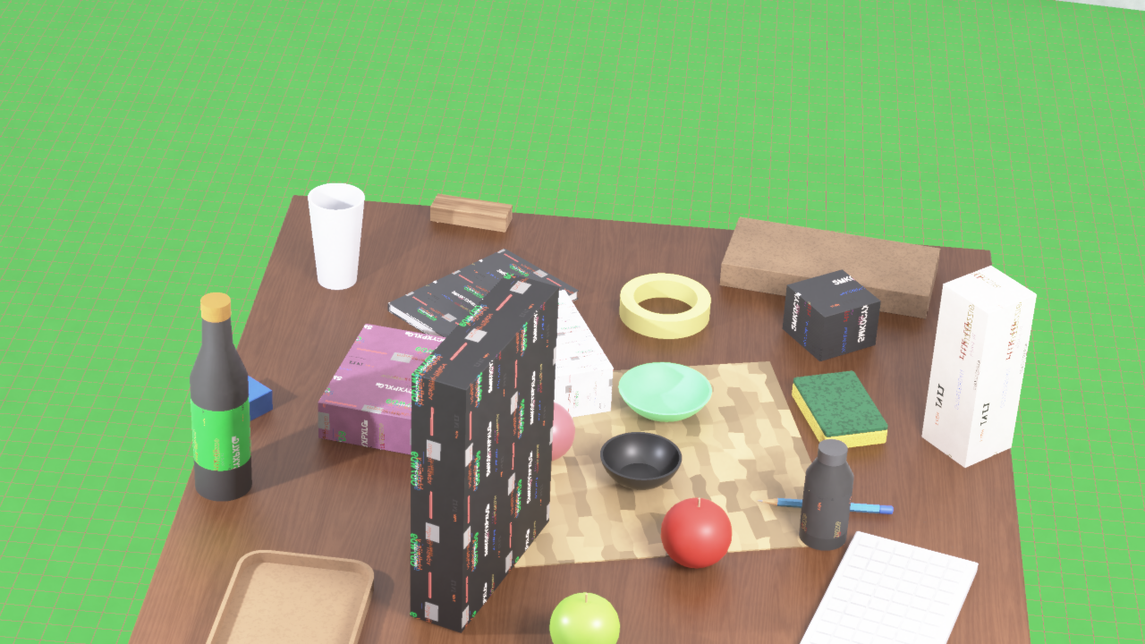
straight-line distance the sponge near [839, 409] to the point at [975, 369]: 0.2 meters.
the point at [957, 271] observed depth: 3.1 meters.
the point at [800, 504] distance to camera: 2.7 meters.
the block near [470, 213] ↔ the bowl near [640, 460] distance: 0.5 meters.
camera-to-point at [1000, 256] distance: 4.5 meters.
the block near [470, 213] depth (from camera): 3.1 meters.
the point at [888, 35] or the point at [883, 604] in front: The point at [883, 604].
